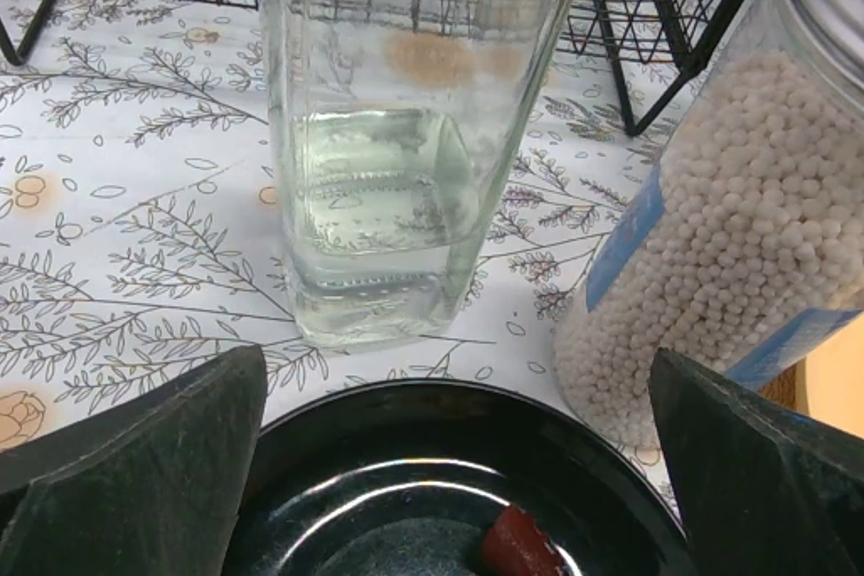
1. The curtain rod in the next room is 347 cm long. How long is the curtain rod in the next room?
The curtain rod in the next room is 347 cm long.
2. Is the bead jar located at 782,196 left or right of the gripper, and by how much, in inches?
2.3 to the right
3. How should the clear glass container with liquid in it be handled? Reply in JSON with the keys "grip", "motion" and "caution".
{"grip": "hold the sides gently but firmly", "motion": "lift slowly and keep it upright", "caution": "the glass may break and the liquid may spill"}
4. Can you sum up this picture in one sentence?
A gripper's two dark fingers reach over a table with a patterned cloth, where several household items and part of a black wire stand can be seen.
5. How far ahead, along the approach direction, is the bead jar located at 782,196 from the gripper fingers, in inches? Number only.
0.3
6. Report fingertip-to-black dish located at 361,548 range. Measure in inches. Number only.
2.4
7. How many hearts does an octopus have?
An octopus has three hearts.
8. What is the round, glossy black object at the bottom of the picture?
A black dish
